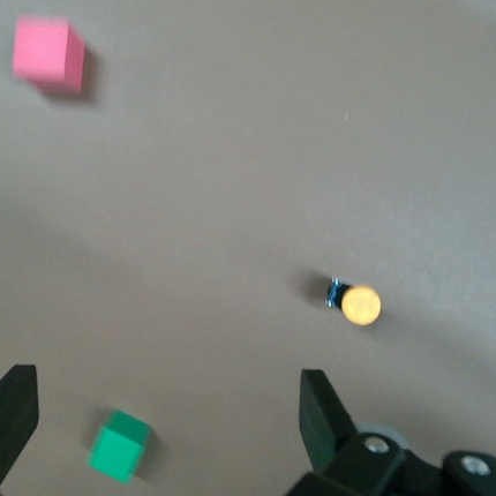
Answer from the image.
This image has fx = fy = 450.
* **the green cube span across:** 2.1 inches
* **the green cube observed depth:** 19.6 inches
